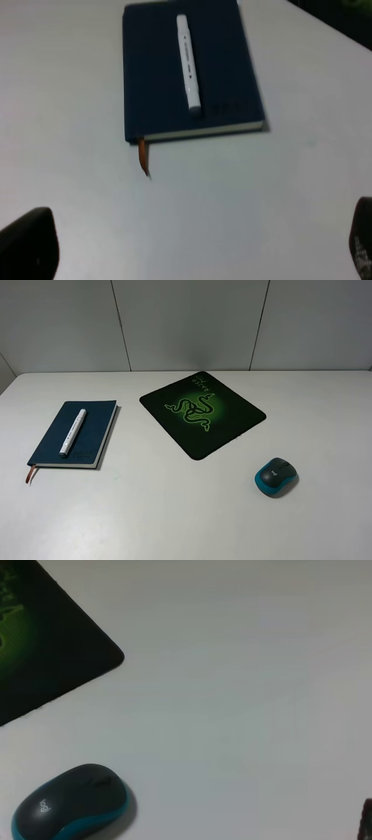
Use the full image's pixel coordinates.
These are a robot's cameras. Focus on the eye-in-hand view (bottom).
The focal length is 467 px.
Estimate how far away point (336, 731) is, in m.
0.440
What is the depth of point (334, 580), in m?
0.577
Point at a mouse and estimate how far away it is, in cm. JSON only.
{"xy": [72, 811], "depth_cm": 37.1}
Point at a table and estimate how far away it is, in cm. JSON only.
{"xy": [259, 645], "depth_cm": 51.8}
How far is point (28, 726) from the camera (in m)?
0.473
